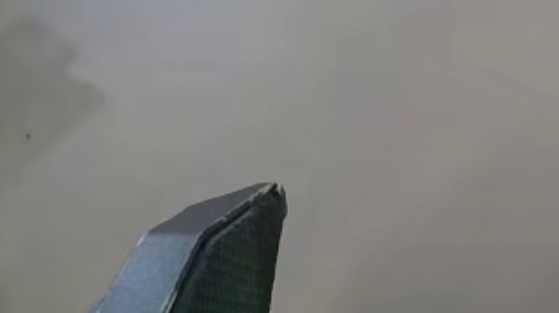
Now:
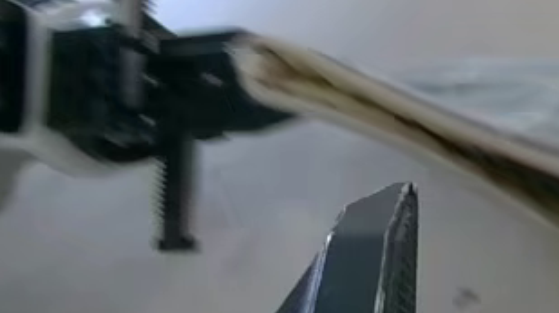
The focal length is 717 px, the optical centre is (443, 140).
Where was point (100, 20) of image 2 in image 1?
out of view
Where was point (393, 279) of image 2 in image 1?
on the gripper
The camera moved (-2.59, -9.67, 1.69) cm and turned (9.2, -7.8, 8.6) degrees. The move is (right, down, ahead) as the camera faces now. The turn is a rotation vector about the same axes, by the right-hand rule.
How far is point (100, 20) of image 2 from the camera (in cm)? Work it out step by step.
Match in image 1: out of view, so can't triangulate
Depth ≈ 23.8 cm
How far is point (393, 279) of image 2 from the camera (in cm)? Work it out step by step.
Match in image 1: it moves with the camera, so can't triangulate
Depth ≈ 7.3 cm
